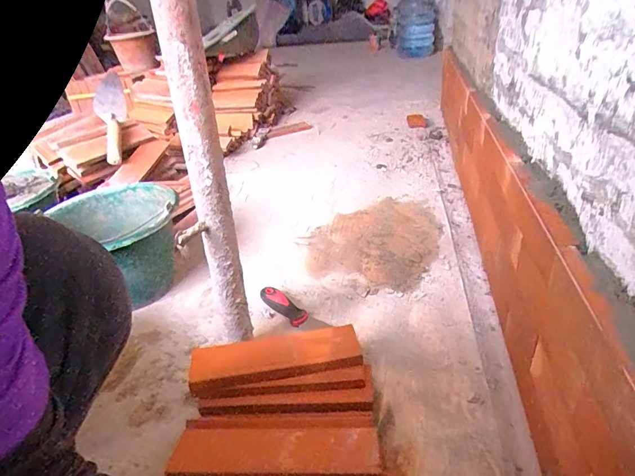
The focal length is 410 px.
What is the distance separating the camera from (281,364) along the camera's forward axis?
558 mm

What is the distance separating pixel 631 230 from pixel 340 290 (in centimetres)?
50.3

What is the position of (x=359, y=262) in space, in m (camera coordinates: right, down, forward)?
(0.088, 0.051, 0.857)

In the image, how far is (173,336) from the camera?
28.51 inches

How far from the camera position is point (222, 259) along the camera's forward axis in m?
0.541

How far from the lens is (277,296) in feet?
2.480

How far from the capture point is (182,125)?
450mm

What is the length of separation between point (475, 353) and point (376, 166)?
80.2 cm

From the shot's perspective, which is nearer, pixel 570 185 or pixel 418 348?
pixel 570 185

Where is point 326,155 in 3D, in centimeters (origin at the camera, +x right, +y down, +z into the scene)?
(3.2, -30.3, 149.1)

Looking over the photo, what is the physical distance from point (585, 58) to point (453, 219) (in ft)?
1.818

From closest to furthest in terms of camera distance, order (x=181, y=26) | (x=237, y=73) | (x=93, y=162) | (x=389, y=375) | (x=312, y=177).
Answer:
(x=181, y=26), (x=389, y=375), (x=93, y=162), (x=312, y=177), (x=237, y=73)

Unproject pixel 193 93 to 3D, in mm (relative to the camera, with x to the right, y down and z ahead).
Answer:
(-130, -152, 429)

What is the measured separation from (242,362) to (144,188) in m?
0.510

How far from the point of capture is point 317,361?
55.3 centimetres

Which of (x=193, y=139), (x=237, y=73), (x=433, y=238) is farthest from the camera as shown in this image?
(x=237, y=73)

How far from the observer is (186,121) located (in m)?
0.446

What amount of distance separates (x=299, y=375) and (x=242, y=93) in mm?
1559

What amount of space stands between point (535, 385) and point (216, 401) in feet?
1.336

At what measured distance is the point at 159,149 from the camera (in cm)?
118.3

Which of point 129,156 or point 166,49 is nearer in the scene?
point 166,49

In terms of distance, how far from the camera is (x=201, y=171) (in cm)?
47.5
